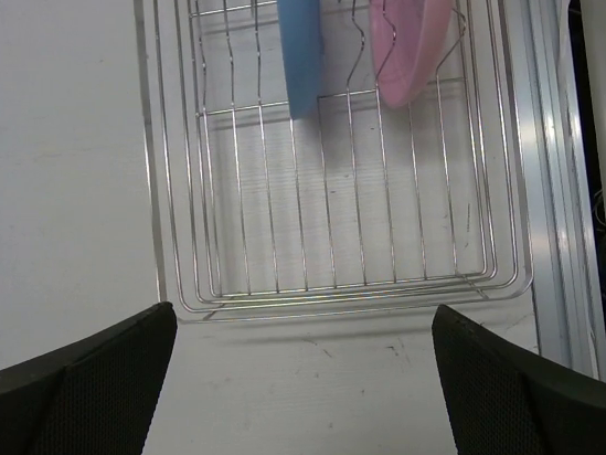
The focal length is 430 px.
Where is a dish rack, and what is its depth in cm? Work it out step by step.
Pixel: (357, 208)
Opposite edges: (148, 161), (515, 134)
Span in the image = sqrt((515 - 148)**2 + (161 - 134)**2) = 368 px
Actual span ~ 39.8 cm
Distance = focal length * actual span / span in the image = 430 * 39.8 / 368 = 46.5 cm
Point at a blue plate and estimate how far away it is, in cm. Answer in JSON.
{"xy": [295, 21], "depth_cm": 28.6}
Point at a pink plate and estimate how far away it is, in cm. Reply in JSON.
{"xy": [421, 16], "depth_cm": 31.0}
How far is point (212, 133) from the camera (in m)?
0.48
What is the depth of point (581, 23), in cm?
46.0
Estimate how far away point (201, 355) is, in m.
0.48
